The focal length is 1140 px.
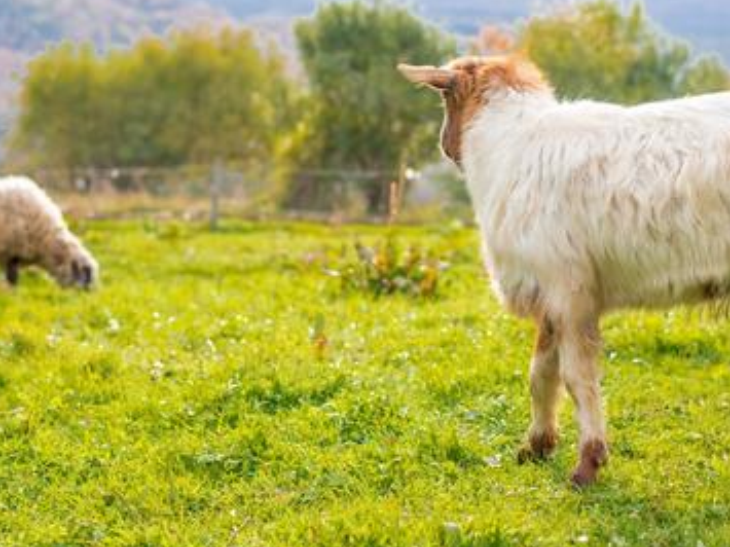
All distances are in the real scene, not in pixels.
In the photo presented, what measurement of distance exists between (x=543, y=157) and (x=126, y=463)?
3207 millimetres

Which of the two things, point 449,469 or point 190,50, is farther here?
point 190,50

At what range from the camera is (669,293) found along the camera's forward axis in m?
6.68

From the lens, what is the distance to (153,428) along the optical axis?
796 cm

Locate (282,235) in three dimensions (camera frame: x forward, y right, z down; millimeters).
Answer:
(23785, -1683, -792)

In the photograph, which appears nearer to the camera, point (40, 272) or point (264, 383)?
point (264, 383)

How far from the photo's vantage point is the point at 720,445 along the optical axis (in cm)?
737

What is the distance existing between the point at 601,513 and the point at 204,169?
105ft

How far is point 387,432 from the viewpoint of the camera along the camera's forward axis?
7610 millimetres

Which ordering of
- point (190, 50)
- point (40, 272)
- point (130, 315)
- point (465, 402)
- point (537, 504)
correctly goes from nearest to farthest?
point (537, 504), point (465, 402), point (130, 315), point (40, 272), point (190, 50)

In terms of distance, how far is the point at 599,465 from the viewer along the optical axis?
672 cm

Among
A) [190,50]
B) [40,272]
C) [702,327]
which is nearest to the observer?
[702,327]

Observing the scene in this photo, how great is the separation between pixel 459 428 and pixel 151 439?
2.05m

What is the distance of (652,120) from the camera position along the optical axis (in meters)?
6.66

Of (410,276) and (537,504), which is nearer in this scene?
(537,504)

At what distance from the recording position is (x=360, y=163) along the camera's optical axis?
178 ft

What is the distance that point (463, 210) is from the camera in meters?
39.4

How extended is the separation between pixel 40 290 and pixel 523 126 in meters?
9.02

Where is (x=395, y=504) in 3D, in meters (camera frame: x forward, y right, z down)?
(6.37, 0.17, 1.28)

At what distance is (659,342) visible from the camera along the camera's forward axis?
9.75 metres

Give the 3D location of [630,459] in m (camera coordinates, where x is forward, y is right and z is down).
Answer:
(7.21, 1.69, 1.19)

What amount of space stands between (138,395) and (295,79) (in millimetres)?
52947

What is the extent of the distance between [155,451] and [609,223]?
3220 mm
